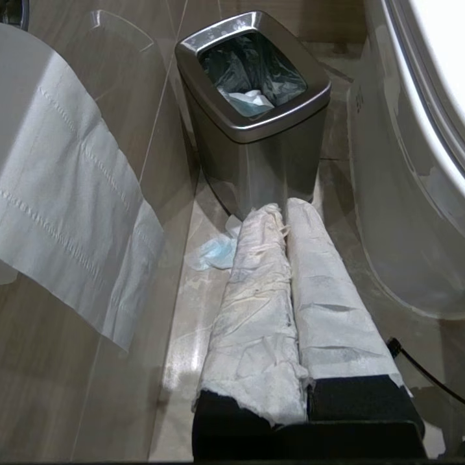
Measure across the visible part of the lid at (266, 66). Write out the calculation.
True size ≈ 18.4 cm
Edge pixels: (199, 104), (303, 46)
Apparent size = √((303 - 199)² + (104 - 46)²) = 119 px
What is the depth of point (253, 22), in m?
0.681
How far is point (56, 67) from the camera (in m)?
0.198
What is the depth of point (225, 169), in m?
0.698
